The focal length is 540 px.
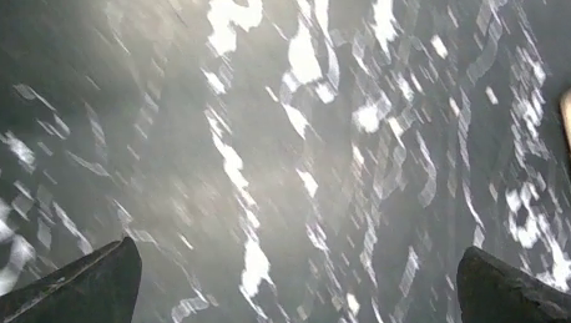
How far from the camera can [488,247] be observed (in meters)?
0.343

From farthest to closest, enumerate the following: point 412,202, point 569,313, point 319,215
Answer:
point 412,202, point 319,215, point 569,313

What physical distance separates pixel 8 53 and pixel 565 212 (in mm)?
344

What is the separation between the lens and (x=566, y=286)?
0.380 m

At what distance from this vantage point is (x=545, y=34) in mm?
317

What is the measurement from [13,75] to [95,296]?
0.143 metres

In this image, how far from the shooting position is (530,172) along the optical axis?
340 mm

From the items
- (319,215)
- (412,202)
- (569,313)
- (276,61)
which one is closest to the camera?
(569,313)

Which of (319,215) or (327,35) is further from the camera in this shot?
(319,215)

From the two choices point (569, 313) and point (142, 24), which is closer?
point (569, 313)

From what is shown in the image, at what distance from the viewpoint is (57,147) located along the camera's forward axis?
0.776 feet

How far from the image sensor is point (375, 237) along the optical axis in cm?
30.8

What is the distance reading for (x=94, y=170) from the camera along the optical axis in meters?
0.244

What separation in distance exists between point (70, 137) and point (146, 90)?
0.039 metres

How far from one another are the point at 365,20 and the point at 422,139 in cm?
7.5

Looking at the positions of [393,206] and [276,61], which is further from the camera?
[393,206]

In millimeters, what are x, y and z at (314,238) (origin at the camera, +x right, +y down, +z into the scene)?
(16, 42, 294)

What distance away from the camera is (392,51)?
28.3cm

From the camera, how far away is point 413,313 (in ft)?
1.094

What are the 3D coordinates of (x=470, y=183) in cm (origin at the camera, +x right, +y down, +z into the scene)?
(11.3, 1.4, 32.4)

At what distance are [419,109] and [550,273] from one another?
0.173 meters

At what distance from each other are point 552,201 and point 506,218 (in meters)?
0.039

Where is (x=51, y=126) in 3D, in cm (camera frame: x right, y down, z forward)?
(-10.0, -1.5, 23.3)
